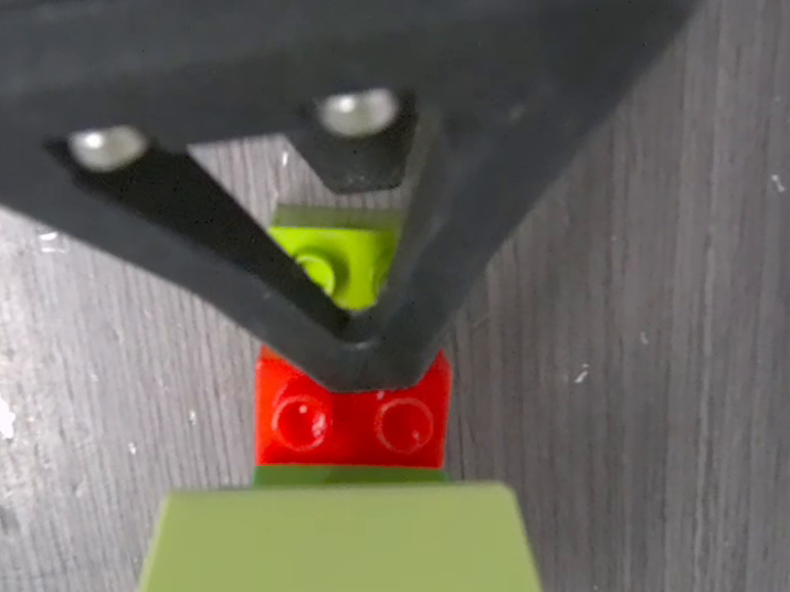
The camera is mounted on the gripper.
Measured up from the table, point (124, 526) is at 0.0 centimetres.
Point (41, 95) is 9.2 centimetres above the table.
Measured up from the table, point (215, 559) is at 9.1 centimetres.
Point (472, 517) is 8.7 centimetres above the table.
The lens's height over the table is 14.9 centimetres.
